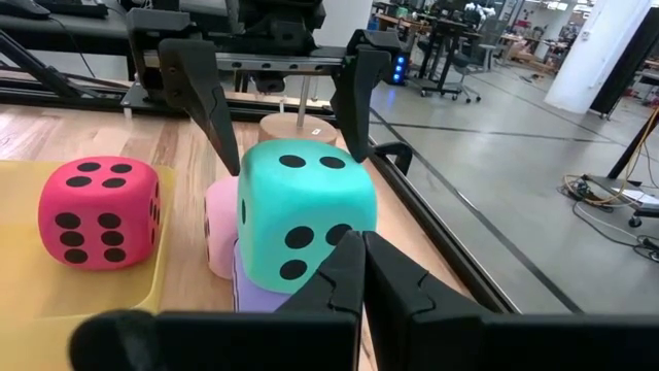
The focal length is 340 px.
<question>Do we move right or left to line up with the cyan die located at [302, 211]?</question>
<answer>left</answer>
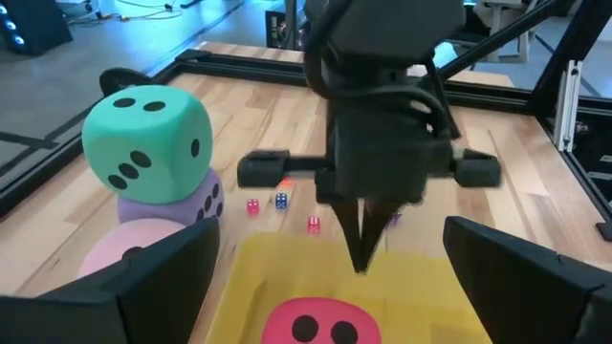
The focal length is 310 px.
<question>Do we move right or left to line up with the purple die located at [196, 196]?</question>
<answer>left</answer>
